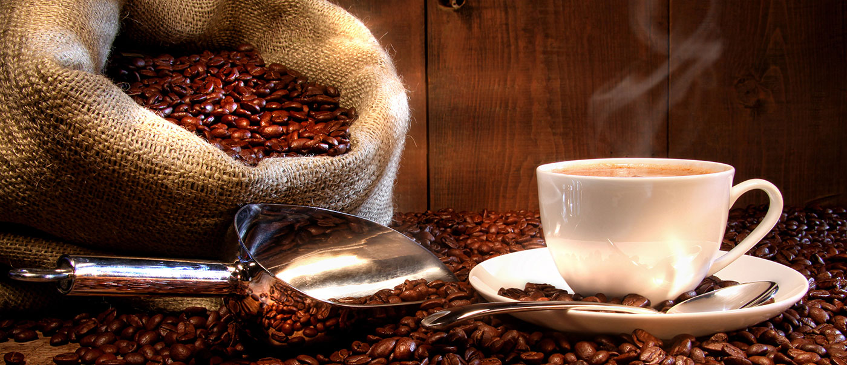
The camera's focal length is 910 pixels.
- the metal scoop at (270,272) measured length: 208 millimetres
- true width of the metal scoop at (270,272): 66 millimetres
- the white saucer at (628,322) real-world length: 139 millimetres
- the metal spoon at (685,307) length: 153 millimetres
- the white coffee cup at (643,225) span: 101 millimetres
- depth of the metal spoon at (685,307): 397 millimetres
